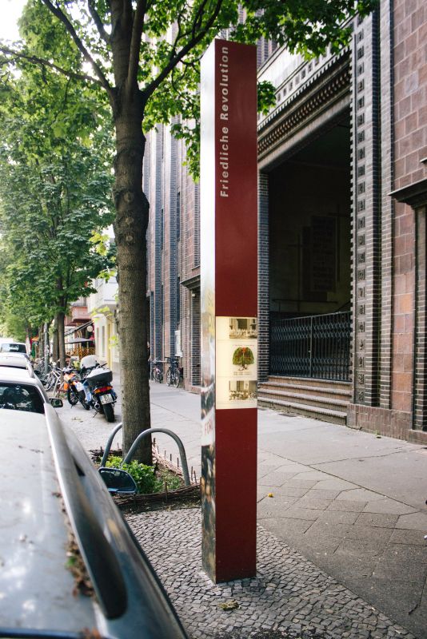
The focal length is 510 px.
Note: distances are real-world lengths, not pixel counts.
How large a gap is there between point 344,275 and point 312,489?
13227 millimetres

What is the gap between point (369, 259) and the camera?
29.0ft

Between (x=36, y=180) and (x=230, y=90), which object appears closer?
(x=230, y=90)

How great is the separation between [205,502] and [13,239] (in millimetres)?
20455

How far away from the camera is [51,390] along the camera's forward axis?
19.1 meters

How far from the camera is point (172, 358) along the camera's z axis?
21.4 metres

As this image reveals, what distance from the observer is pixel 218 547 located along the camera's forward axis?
11.2 ft

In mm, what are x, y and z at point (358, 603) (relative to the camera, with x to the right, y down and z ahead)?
(906, 1775, 3170)

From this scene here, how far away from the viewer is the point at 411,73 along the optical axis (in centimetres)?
816

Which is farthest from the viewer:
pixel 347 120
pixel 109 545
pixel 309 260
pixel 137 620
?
pixel 309 260

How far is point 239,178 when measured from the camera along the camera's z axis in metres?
3.45

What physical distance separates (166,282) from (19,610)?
21.9 metres

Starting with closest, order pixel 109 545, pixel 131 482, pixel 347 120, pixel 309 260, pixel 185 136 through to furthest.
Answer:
pixel 109 545 → pixel 131 482 → pixel 185 136 → pixel 347 120 → pixel 309 260

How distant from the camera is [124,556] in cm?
153

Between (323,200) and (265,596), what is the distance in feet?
52.5

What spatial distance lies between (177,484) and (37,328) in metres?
46.8

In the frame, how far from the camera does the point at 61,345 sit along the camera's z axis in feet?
72.3

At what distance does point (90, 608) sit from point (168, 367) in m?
21.4

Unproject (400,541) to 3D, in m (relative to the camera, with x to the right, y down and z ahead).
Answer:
(1.52, 1.81, 4.14)

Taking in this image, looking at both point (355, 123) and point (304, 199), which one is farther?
point (304, 199)

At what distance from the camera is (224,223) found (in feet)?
11.2

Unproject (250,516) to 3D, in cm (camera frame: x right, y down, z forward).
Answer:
(25, 135, 348)

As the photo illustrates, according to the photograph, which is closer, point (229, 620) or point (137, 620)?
point (137, 620)
